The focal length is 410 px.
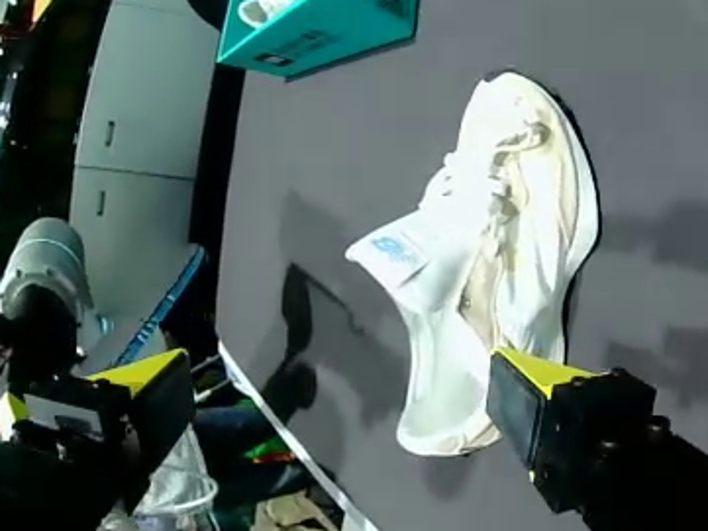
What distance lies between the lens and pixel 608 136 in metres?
0.25

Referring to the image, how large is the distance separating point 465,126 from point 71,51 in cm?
268.1

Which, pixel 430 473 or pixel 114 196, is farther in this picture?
pixel 114 196

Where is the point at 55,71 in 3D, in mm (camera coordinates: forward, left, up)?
(1858, 1838, 1123)

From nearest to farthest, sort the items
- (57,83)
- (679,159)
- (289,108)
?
1. (679,159)
2. (289,108)
3. (57,83)

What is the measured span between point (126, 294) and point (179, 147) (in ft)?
3.33

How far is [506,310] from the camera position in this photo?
0.24m

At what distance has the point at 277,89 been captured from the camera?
2.446ft

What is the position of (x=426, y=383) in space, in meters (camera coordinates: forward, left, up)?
(0.299, -0.054, -0.089)

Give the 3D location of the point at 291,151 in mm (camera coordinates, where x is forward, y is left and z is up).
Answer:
(690, 108, 194)

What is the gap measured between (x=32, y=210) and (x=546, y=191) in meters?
2.76

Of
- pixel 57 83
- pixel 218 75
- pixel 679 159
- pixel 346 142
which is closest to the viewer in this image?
pixel 679 159

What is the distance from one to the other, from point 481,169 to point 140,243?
2573 mm

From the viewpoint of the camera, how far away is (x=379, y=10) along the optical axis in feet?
1.29

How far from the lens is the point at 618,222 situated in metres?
0.25

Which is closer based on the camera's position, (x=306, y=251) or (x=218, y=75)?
(x=306, y=251)

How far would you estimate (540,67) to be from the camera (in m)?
0.30

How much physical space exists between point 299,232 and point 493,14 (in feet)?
1.43

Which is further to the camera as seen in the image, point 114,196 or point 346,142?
point 114,196

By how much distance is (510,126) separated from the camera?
261 millimetres

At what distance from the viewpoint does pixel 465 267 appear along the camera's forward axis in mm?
241

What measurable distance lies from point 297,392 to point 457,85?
52.3cm

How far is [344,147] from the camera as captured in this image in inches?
21.74
